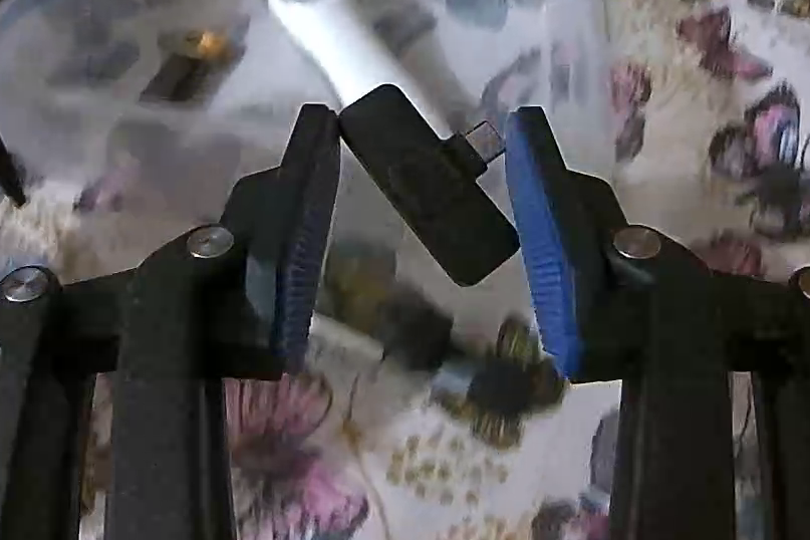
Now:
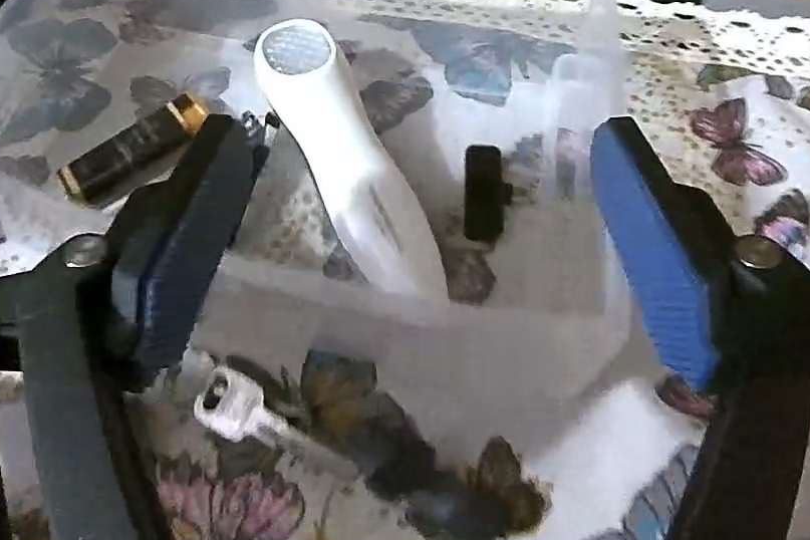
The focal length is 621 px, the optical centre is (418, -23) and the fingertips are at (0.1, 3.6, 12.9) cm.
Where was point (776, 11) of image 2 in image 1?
out of view
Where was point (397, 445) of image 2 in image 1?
[419, 328]
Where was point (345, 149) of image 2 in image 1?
[359, 61]
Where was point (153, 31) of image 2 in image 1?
out of view
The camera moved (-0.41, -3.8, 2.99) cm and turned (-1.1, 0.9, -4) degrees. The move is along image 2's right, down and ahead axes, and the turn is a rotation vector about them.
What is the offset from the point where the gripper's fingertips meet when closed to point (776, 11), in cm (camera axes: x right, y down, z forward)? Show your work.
Same point in image 1: out of view, so can't triangulate
Estimated depth ≈ 30.7 cm
Right of the camera ≈ 20.1 cm
Down from the camera ≈ 1.9 cm
From the fingertips = (right, down, depth) − fingertips = (20.1, 1.9, 30.7) − (0.1, 3.6, 12.9) = (20.0, -1.7, 17.8) cm
Between the fingers? no
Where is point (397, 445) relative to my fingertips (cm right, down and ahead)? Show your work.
Same point in image 1: (419, 328)
Lens distortion: too large to triangulate
Estimated depth ≈ 16.0 cm
Right of the camera ≈ -0.7 cm
Down from the camera ≈ 15.3 cm
From the fingertips = (right, down, depth) − fingertips = (-0.7, 15.3, 16.0) − (0.1, 3.6, 12.9) = (-0.8, 11.7, 3.1) cm
Between the fingers? no
